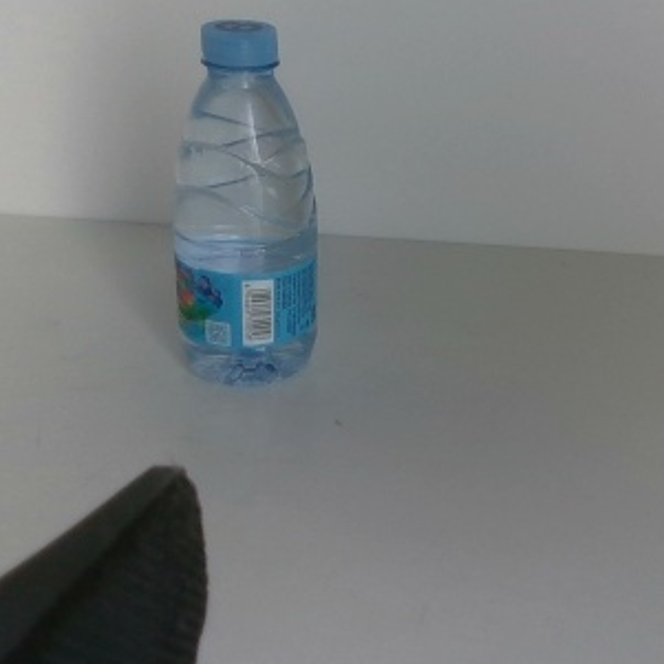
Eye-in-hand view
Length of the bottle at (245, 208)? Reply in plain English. In the real world, the longest dimension of the bottle at (245, 208) is about 17.2cm.
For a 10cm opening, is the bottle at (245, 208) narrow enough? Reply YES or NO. YES
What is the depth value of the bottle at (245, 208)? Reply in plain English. Measured from the camera, the bottle at (245, 208) is 46.0cm away.
